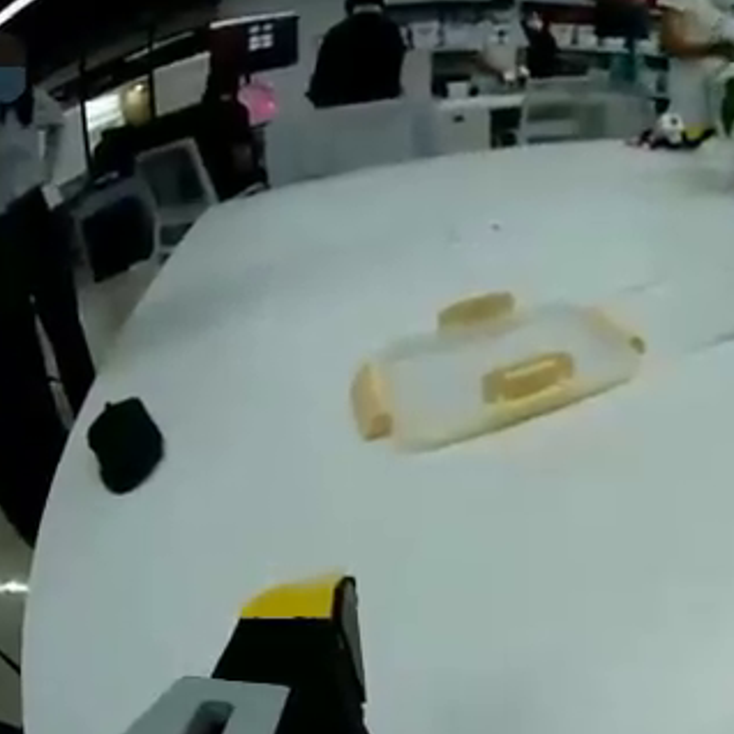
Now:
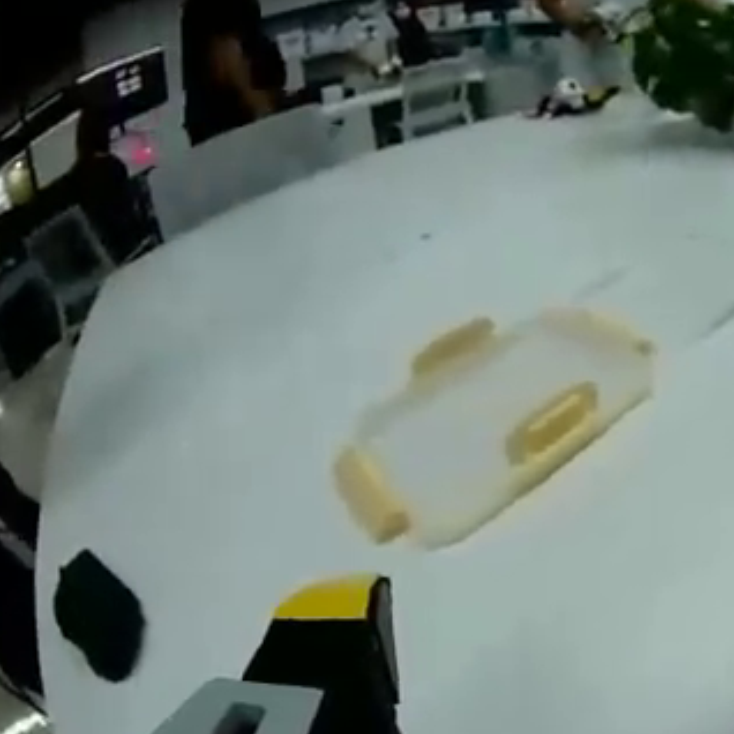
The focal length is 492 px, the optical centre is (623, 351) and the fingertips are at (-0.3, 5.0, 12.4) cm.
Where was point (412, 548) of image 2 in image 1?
[391, 448]
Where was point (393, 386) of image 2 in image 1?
[422, 329]
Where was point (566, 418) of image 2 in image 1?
[540, 377]
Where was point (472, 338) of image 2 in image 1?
[493, 306]
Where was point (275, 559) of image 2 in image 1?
[284, 439]
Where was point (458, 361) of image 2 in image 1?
[479, 323]
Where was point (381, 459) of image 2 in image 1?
[387, 377]
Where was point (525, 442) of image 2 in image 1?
[499, 385]
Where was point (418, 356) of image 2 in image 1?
[445, 310]
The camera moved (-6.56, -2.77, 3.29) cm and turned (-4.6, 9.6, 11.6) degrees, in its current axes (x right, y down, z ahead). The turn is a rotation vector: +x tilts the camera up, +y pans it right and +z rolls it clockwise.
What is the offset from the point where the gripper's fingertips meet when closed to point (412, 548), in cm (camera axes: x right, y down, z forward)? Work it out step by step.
Same point in image 1: (391, 448)
Lens distortion: large, but it has little effect on this depth
With the camera's turn undone = (391, 448) rotated by (4.6, -9.6, -11.6) degrees = (310, 472)
Parallax in x = 310 − 412 = -102 px
Pixels from centre = 310 − 623 = -313 px
Depth = (focal length × move right − pixels from centre × move ahead) ÷ parallax = (492 × (-6.56) − (-313) × 3.29) ÷ (-102) = (-3227.52 − (-1029.77)) ÷ (-102) = -2197.75 ÷ (-102) = 21.5 cm
Right of the camera ≈ -10.6 cm
Down from the camera ≈ 9.9 cm
Offset = (right, down, depth) − fingertips = (-10.6, 9.9, 21.5) − (-0.3, 5.0, 12.4) = (-10.3, 4.9, 9.1) cm
Would closing now pinch that exact spot? no
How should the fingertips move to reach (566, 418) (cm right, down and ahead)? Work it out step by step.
Same point in image 1: (540, 377)
Lens distortion: small
With the camera's turn undone = (540, 377) rotated by (4.6, -9.6, -11.6) degrees = (456, 363)
Parallax in x = 456 − 566 = -110 px
Pixels from centre = 456 − 623 = -167 px
Depth = (focal length × move right − pixels from centre × move ahead) ÷ parallax = (492 × (-6.56) − (-167) × 3.29) ÷ (-110) = (-3227.52 − (-549.43)) ÷ (-110) = -2678.09 ÷ (-110) = 24.3 cm
Right of the camera = (x − centre x) × depth ÷ focal length = (566 − 623) × 24.3 ÷ 492 = -2.8 cm
Down from the camera = (y − centre y) × depth ÷ focal length = (418 − 351) × 24.3 ÷ 492 = 3.3 cm
Offset = (right, down, depth) − fingertips = (-2.8, 3.3, 24.3) − (-0.3, 5.0, 12.4) = (-2.5, -1.7, 11.9) cm
Would closing now pinch that exact spot? no
